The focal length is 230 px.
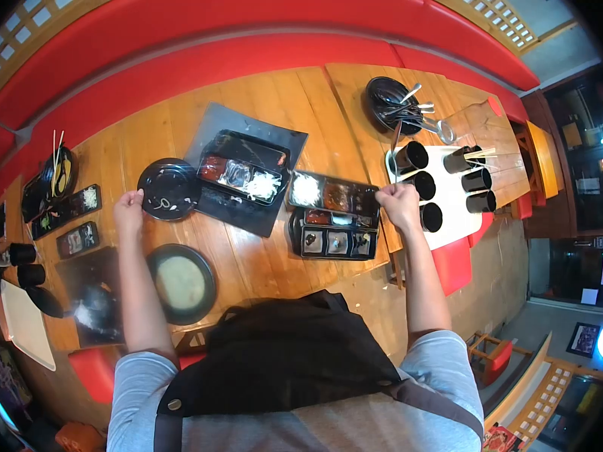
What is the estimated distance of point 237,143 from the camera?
48.5 centimetres

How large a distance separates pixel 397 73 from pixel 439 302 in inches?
29.40

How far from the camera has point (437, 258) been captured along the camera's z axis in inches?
38.56

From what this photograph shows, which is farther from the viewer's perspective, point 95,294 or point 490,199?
point 490,199

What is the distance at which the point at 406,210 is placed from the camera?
366mm

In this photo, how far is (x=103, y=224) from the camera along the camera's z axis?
0.429m

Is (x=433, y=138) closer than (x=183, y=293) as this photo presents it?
No

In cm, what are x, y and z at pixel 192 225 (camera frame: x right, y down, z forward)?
(-24.9, -0.1, 48.6)

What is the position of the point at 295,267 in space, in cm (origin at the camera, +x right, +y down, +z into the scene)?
(-1.4, 9.7, 53.5)

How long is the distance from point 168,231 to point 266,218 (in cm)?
23.7

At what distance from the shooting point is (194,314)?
42.1cm

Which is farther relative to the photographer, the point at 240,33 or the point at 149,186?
the point at 240,33

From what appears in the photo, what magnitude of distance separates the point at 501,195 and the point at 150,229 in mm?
1274

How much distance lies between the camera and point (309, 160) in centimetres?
55.4

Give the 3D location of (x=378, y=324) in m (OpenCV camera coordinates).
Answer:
(0.499, 0.628, 1.330)

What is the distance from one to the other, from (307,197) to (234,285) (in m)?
0.262

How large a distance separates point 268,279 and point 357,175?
0.335 m

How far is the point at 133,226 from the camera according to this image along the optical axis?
1.033 ft

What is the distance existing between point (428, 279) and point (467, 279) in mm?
963

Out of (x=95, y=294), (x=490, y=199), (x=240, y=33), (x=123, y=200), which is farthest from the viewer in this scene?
(x=240, y=33)

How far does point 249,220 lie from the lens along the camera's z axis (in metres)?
0.474

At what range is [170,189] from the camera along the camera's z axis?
42.8cm

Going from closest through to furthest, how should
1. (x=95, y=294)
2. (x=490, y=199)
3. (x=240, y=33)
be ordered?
(x=95, y=294) < (x=490, y=199) < (x=240, y=33)
